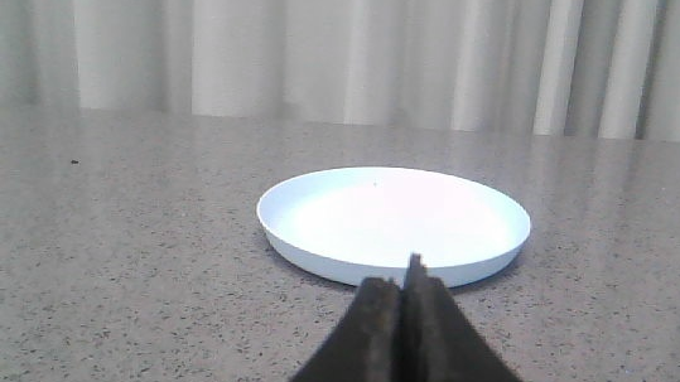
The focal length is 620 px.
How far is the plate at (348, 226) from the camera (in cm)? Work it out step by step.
Physical size ≈ 17.3 cm
Edge pixels: (261, 223), (528, 229)
Size in pixels = √((528 − 261)² + (229 − 223)²) = 267 px
Depth = focal length × physical size / size in pixels = 620 × 17.3 / 267 = 40.2 cm
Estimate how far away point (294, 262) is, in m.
0.361
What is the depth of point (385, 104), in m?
0.749
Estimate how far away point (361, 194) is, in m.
0.491
